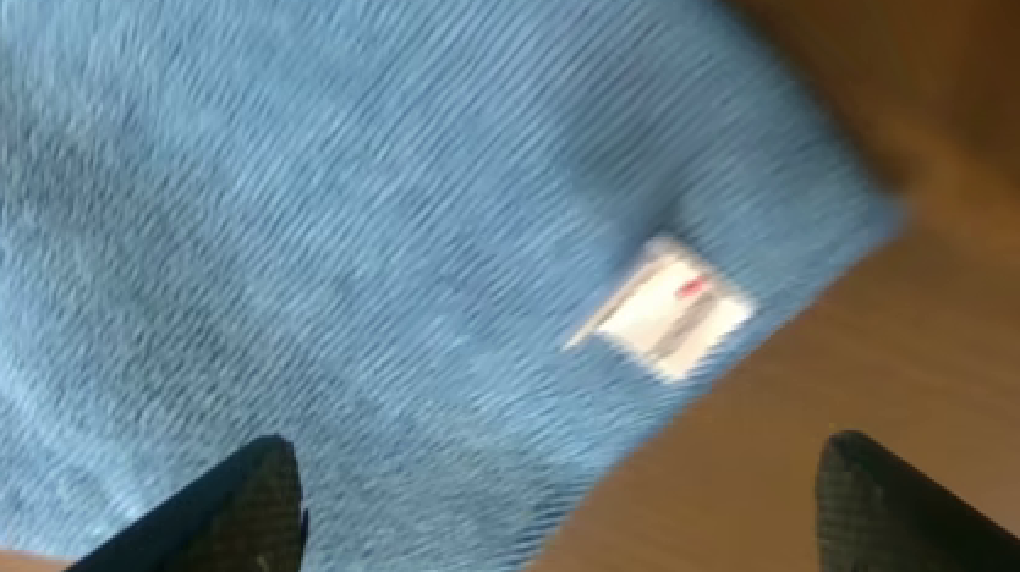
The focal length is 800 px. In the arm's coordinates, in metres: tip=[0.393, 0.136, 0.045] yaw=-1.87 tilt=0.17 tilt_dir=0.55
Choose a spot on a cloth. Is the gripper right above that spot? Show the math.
Cloth: at (258, 101)
Spot straight below the gripper: (588, 295)
Offset right in the picture ≈ -0.062 m
Offset up in the picture ≈ 0.035 m
Picture right, in the arm's axes = (cos(yaw), sin(yaw)) = (cos(-1.87), sin(-1.87)) = (-0.295, -0.956)
Picture up, in the arm's axes = (-sin(yaw), cos(yaw)) = (0.956, -0.295)
Move = offset right · picture right + offset up · picture up = -0.062 · (-0.295, -0.956) + 0.035 · (0.956, -0.295) = (0.052, 0.049) m
New position = tip + move = (0.393, 0.136) + (0.052, 0.049) = (0.445, 0.185) m
Distance to move = √(0.052² + 0.049²) = 0.071 m
Lined up (within 0.02 m)? 0.071 ≥ 0.02, so no
